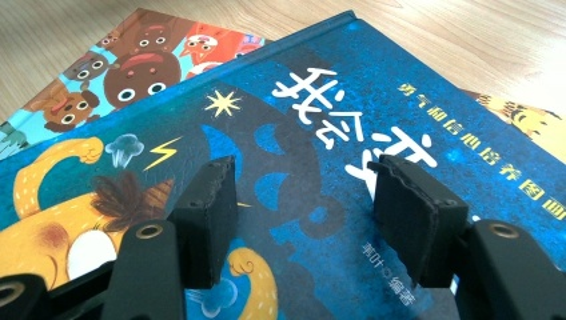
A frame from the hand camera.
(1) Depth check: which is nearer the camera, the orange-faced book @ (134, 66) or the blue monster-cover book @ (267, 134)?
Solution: the blue monster-cover book
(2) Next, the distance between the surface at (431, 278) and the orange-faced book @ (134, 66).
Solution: approximately 17.4cm
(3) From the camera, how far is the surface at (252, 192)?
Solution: approximately 11.3cm
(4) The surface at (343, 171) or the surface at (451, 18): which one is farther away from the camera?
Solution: the surface at (451, 18)
